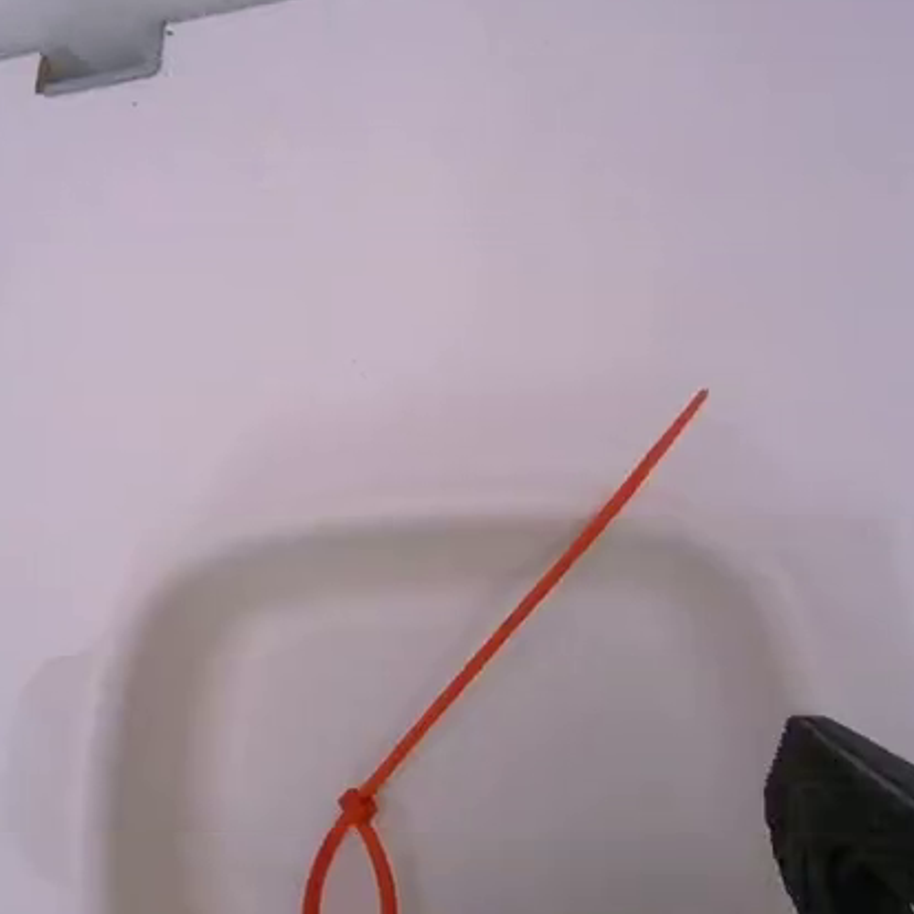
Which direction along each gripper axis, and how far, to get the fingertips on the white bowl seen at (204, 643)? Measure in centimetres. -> Left: 5.1 cm / down: 10.0 cm / forward: 14.9 cm.
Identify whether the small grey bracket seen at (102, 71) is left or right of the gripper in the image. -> Left.
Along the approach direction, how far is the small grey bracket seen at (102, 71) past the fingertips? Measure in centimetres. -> 38.9 cm.
